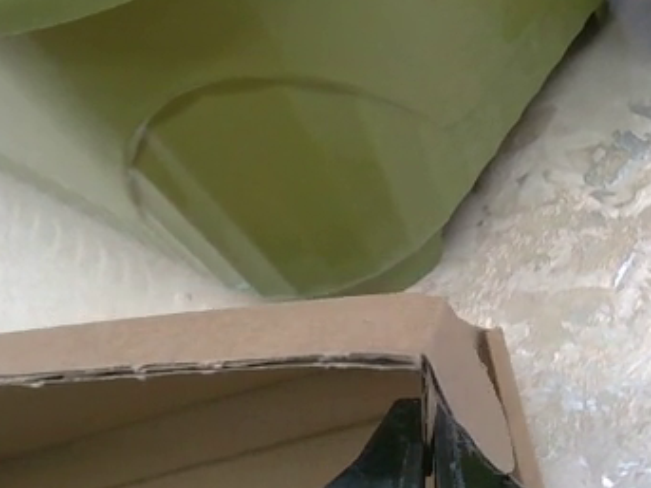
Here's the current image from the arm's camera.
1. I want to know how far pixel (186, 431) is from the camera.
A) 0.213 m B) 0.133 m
A
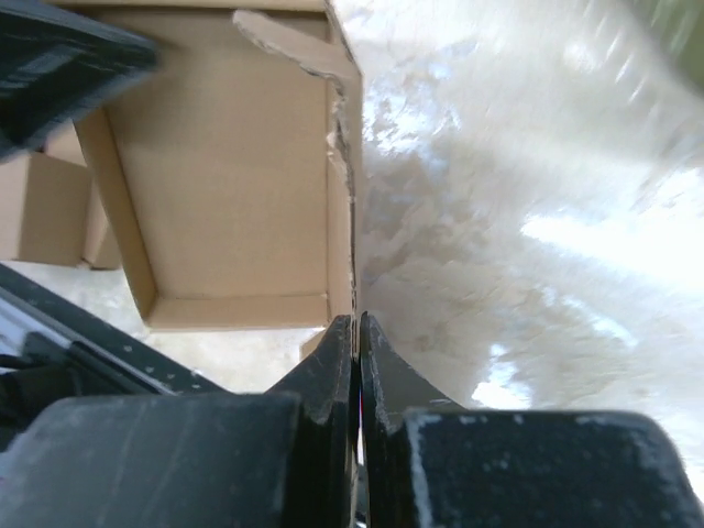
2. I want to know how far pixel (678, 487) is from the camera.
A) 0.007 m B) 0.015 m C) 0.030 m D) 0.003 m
C
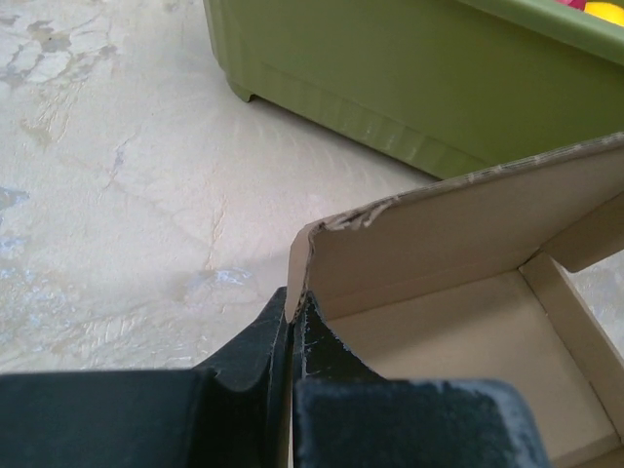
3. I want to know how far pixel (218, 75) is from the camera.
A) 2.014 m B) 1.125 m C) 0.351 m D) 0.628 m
C
